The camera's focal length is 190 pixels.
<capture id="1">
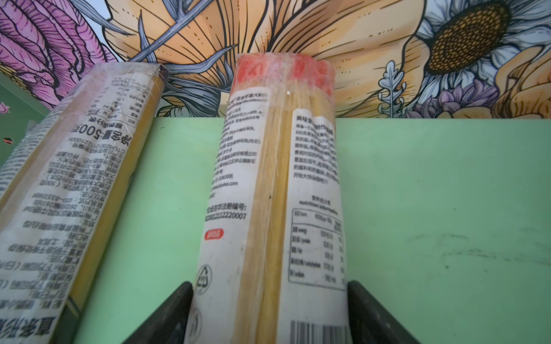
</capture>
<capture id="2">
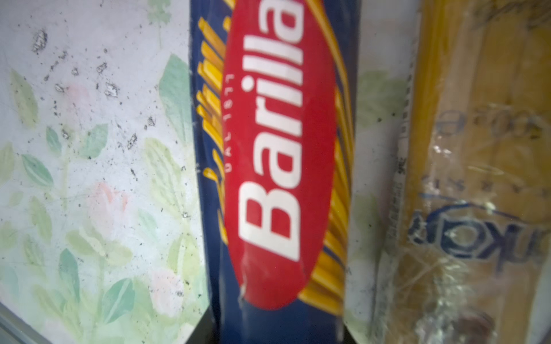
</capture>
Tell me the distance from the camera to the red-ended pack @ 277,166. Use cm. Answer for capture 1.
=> Around 10.1 cm
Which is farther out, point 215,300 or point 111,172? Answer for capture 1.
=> Point 111,172
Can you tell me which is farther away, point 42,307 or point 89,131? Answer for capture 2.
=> Point 42,307
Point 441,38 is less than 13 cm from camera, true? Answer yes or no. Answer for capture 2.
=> Yes
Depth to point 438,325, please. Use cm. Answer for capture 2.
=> Around 8.7 cm
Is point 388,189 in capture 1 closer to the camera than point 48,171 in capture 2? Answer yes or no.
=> Yes
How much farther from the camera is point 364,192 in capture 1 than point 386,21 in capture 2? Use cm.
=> 2.9 cm
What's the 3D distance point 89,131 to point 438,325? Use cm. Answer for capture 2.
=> Around 24.3 cm
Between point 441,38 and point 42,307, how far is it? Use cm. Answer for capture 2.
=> Around 35.3 cm
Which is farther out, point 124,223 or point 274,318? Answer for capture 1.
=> Point 124,223
